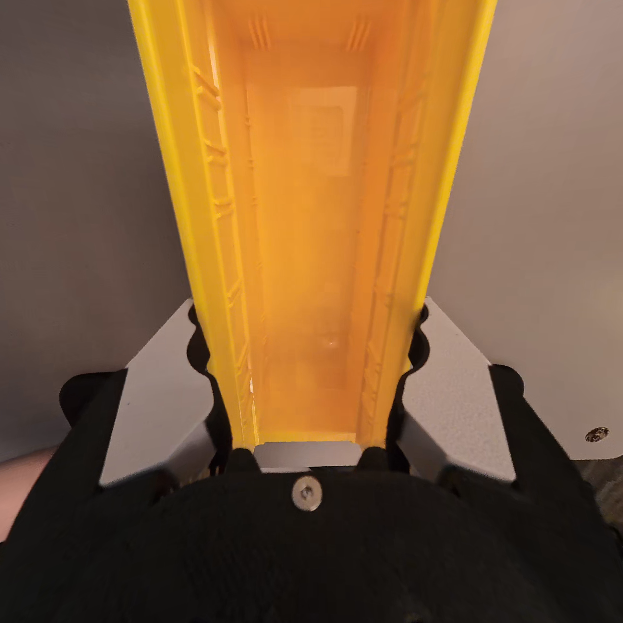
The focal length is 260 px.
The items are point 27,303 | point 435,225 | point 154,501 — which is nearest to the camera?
point 154,501

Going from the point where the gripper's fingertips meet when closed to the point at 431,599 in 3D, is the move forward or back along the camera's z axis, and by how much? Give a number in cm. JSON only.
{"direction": "back", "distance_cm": 11.5}

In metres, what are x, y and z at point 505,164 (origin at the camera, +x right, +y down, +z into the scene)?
(0.189, -0.143, 0.254)

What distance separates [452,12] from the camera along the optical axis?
9.1 cm

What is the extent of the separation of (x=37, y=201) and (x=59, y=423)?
317 millimetres

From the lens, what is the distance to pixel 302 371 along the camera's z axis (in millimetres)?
254

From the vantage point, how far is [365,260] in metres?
0.186

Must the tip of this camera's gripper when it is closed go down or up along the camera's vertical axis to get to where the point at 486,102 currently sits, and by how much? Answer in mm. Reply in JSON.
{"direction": "up", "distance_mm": 173}

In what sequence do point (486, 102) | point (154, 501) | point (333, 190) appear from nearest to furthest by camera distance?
point (154, 501) < point (333, 190) < point (486, 102)

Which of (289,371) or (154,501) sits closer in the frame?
(154,501)

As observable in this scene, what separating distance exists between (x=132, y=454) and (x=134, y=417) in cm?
1.1

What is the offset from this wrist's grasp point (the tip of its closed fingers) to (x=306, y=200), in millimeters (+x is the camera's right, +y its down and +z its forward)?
(-2, -69, 39)

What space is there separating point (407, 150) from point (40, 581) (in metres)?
0.169

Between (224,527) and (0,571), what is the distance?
0.038 m

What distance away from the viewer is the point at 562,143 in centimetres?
24.8

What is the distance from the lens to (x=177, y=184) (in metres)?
0.100

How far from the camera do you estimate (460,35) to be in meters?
0.090

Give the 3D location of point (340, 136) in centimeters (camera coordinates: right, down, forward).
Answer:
(1.9, -11.6, 17.4)

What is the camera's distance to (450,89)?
9.5 centimetres

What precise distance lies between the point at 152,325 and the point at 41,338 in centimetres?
13.9

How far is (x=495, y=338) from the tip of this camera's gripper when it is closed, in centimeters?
31.3

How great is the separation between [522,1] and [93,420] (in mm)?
376

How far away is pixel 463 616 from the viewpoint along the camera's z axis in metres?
0.037

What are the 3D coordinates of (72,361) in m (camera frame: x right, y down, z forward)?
(-0.309, 0.065, 0.338)

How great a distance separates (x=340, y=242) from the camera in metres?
0.206

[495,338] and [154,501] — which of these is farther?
[495,338]

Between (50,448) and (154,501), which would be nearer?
(154,501)
